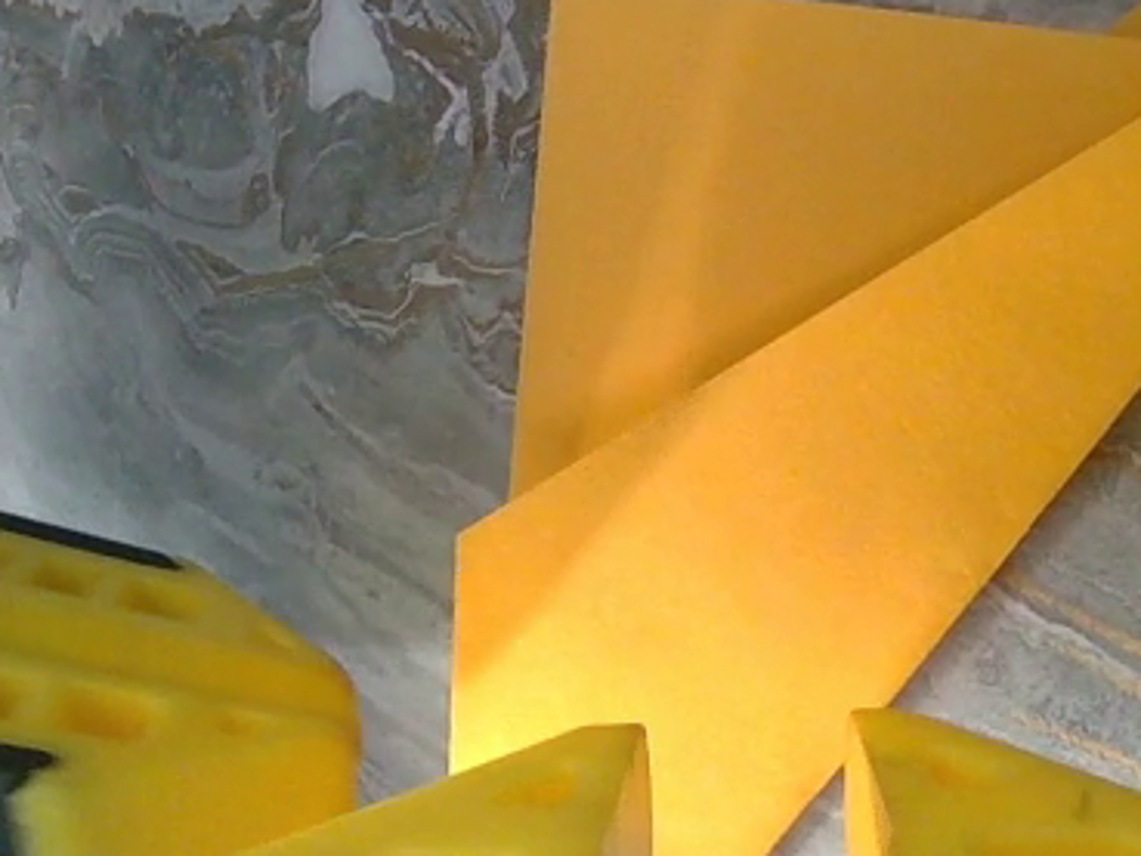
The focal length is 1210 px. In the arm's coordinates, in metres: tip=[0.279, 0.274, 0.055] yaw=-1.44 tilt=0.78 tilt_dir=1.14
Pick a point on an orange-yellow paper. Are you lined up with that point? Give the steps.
Orange-yellow paper: pixel (805, 526)
Going straight down, the gripper lands at: (988, 647)
Offset right in the image ≈ -0.013 m
Offset up in the image ≈ 0.013 m
Image right, in the arm's axes = (cos(yaw), sin(yaw)) = (cos(-1.44), sin(-1.44)) = (0.130, -0.991)
Image up, in the arm's axes = (-sin(yaw), cos(yaw)) = (0.991, 0.130)
Move = offset right × image right + offset up × image up = -0.013 × (0.130, -0.991) + 0.013 × (0.991, 0.130) = (0.011, 0.015) m
New position = tip + move = (0.279, 0.274) + (0.011, 0.015) = (0.290, 0.289) m
Length of the move = √(0.011² + 0.015²) = 0.019 m
Lined up (within 0.02 m)? 0.019 < 0.02, so yes
